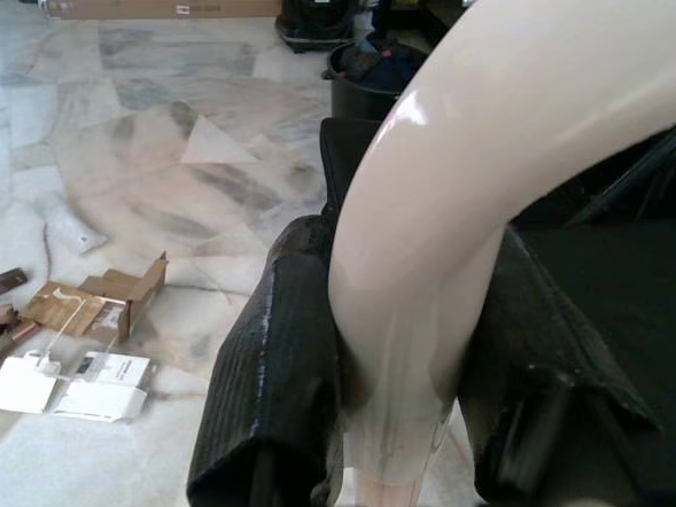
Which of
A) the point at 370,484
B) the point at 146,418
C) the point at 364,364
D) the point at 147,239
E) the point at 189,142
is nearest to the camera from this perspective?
the point at 364,364

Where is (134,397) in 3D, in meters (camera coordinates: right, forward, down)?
(-0.341, 0.783, 0.242)

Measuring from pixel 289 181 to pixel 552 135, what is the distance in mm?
1190

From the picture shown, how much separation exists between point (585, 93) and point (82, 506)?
859mm

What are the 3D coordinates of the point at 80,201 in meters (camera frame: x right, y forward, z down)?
(-0.637, 1.143, -0.130)

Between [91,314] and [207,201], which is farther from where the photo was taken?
[207,201]

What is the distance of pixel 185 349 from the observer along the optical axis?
88.4 cm

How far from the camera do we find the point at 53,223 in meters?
1.083

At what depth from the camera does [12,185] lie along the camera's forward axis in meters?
1.167

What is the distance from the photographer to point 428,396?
2.97 inches

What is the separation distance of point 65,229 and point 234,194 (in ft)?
1.303

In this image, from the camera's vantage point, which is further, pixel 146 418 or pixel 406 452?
pixel 146 418

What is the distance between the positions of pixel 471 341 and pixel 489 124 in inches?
1.55

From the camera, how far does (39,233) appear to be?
105.9 cm

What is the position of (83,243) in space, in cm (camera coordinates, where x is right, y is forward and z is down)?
(-57.5, 104.2, -2.2)

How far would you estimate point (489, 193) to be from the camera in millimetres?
90

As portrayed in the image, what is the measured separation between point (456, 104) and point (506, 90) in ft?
0.033

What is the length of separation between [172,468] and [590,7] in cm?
83.1

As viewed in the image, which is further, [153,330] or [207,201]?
[207,201]

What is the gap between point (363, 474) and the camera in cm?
9.7

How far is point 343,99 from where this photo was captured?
1.147 metres

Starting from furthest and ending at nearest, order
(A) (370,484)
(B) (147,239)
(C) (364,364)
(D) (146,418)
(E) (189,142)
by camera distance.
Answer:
(E) (189,142) → (B) (147,239) → (D) (146,418) → (A) (370,484) → (C) (364,364)

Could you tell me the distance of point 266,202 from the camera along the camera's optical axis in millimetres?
1184
